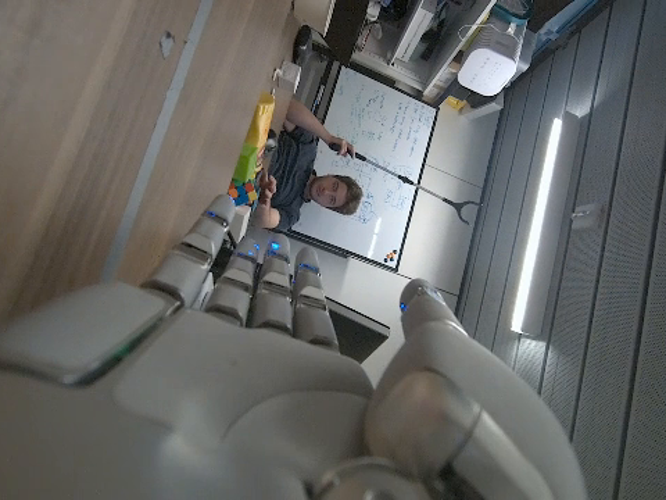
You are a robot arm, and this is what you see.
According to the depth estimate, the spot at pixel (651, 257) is 1.23 m from the camera.
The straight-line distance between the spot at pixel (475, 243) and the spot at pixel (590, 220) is 0.93 m.
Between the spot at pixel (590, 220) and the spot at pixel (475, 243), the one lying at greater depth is the spot at pixel (475, 243).
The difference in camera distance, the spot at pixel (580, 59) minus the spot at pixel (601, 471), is 0.69 m.
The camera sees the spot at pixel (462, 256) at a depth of 2.51 m.
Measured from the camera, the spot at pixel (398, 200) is 2.08 m away.
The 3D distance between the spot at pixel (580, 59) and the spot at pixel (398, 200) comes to 1.31 m.
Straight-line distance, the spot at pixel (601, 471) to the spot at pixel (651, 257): 0.81 m.
